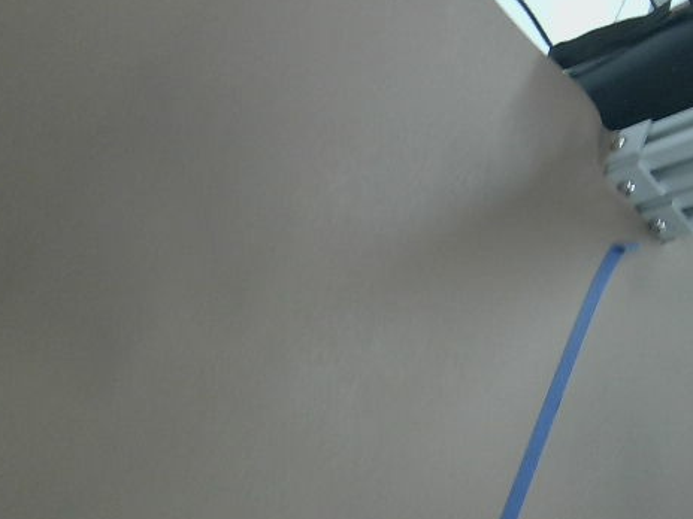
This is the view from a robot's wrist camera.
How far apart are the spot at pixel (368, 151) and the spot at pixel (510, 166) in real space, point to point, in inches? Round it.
Roughly 4 inches in a straight line.
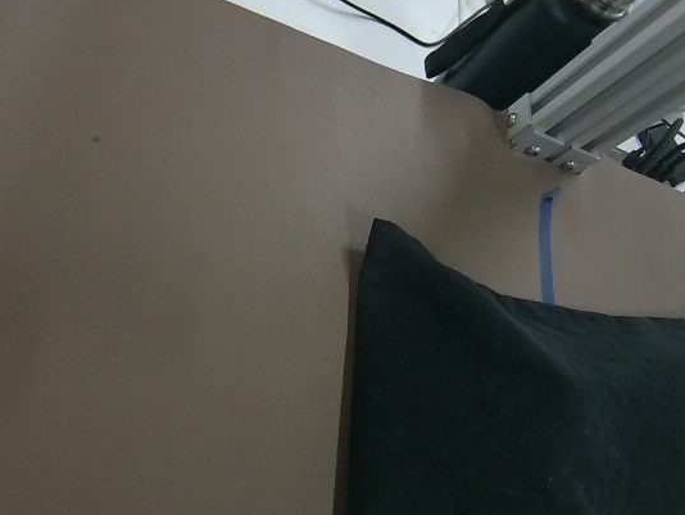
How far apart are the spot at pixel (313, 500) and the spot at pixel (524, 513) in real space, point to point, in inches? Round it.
Roughly 5 inches in a straight line.
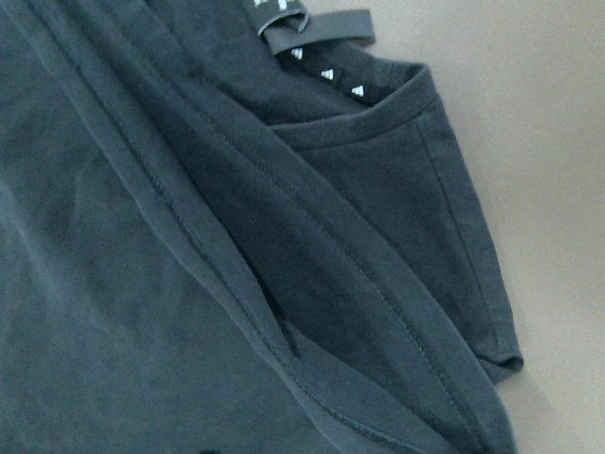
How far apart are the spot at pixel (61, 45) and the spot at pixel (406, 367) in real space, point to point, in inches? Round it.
Roughly 11 inches in a straight line.
